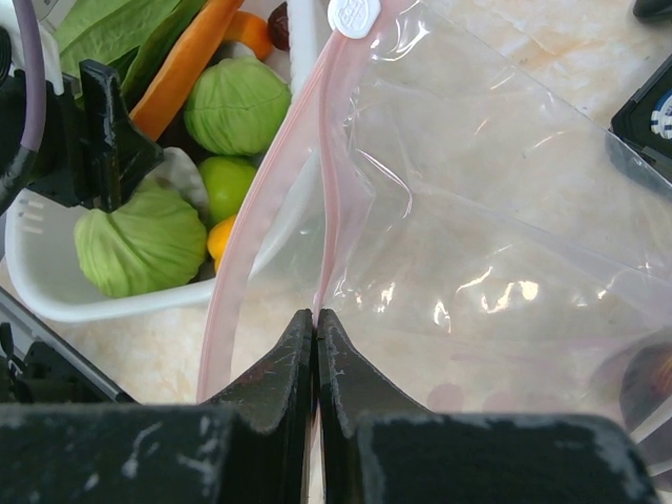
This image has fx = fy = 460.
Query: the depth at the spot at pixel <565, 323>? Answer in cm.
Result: 32.5cm
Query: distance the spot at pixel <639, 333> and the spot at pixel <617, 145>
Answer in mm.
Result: 129mm
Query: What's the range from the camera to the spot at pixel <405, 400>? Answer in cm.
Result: 7.8cm
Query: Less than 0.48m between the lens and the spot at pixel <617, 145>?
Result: Yes
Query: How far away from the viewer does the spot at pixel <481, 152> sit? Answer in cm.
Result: 37.4cm
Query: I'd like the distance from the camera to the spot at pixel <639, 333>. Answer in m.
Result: 0.307m
